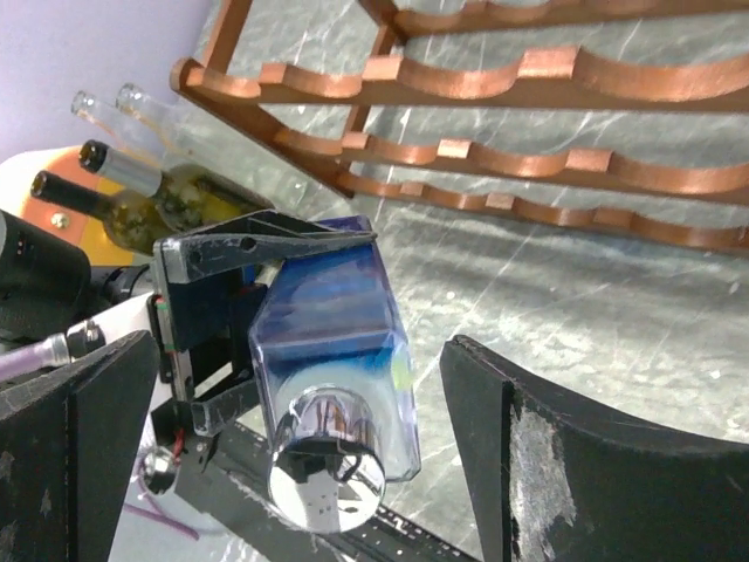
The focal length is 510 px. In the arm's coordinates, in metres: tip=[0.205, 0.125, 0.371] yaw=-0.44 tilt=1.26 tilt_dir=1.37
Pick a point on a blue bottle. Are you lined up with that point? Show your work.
Blue bottle: at (325, 334)
Going straight down, the gripper lands at: (396, 365)
Gap right in the picture ≈ -0.024 m
Gap up in the picture ≈ 0.013 m
Picture right, in the arm's axes = (cos(yaw), sin(yaw)) = (cos(-0.44), sin(-0.44)) = (0.905, -0.426)
Picture up, in the arm's axes = (-sin(yaw), cos(yaw)) = (0.426, 0.905)
Move = gap right × picture right + gap up × picture up = -0.024 × (0.905, -0.426) + 0.013 × (0.426, 0.905) = (-0.016, 0.022) m
Target = tip + move = (0.205, 0.125) + (-0.016, 0.022) = (0.189, 0.147) m
Length of the move = √((-0.016)² + 0.022²) = 0.027 m
Lined up (within 0.02 m)? 0.027 ≥ 0.02, so no
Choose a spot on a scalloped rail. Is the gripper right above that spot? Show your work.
Scalloped rail: at (559, 79)
Going straight down, the gripper lands at: (396, 365)
Gap right in the picture ≈ 0.068 m
Gap up in the picture ≈ 0.131 m
Picture right, in the arm's axes = (cos(yaw), sin(yaw)) = (cos(-0.44), sin(-0.44)) = (0.905, -0.426)
Picture up, in the arm's axes = (-sin(yaw), cos(yaw)) = (0.426, 0.905)
Move = gap right × picture right + gap up × picture up = 0.068 × (0.905, -0.426) + 0.131 × (0.426, 0.905) = (0.117, 0.090) m
Target = tip + move = (0.205, 0.125) + (0.117, 0.090) = (0.322, 0.215) m
Length of the move = √(0.117² + 0.090²) = 0.148 m
Lined up (within 0.02 m)? 0.148 ≥ 0.02, so no
